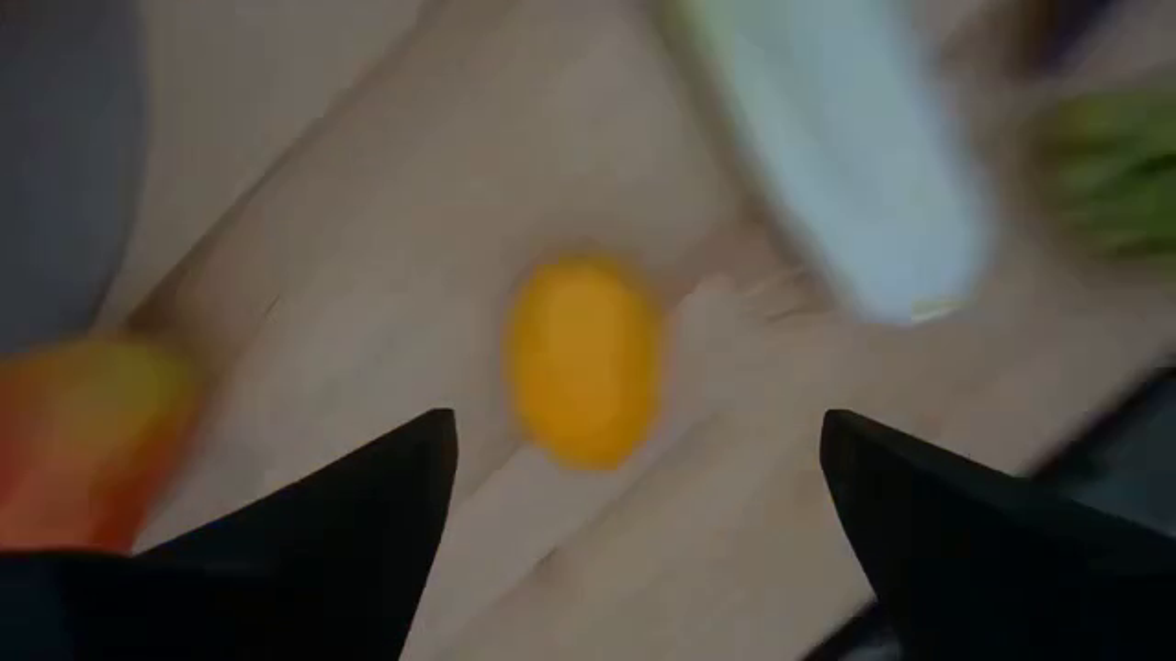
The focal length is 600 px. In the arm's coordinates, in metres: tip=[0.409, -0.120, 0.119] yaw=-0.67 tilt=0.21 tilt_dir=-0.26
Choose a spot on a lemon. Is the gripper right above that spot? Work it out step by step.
Lemon: pixel (583, 358)
Going straight down, the gripper lands at: (574, 330)
Offset right in the image ≈ 0.003 m
Offset up in the image ≈ -0.009 m
Image right, in the arm's axes = (cos(yaw), sin(yaw)) = (cos(-0.67), sin(-0.67)) = (0.784, -0.621)
Image up, in the arm's axes = (-sin(yaw), cos(yaw)) = (0.621, 0.784)
Move = offset right · image right + offset up · image up = 0.003 · (0.784, -0.621) + (-0.009) · (0.621, 0.784) = (-0.003, -0.009) m
Goal = tip + move = (0.409, -0.120) + (-0.003, -0.009) = (0.406, -0.129) m
Distance to move = √((-0.003)² + (-0.009)²) = 0.009 m
Lined up (within 0.02 m)? 0.009 < 0.02, so yes
